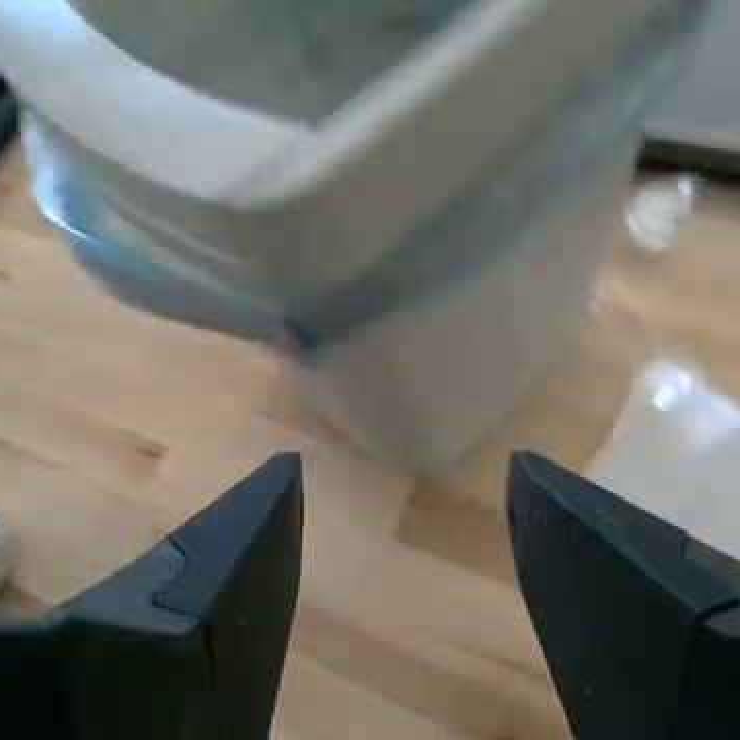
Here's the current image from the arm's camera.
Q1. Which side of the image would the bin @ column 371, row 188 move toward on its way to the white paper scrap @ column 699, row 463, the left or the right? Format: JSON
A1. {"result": "right"}

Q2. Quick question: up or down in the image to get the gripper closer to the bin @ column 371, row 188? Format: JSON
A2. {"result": "up"}

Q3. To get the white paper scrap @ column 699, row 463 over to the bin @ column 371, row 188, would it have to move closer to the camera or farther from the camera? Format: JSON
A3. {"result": "closer"}

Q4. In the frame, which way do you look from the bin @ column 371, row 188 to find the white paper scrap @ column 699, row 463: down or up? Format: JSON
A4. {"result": "down"}

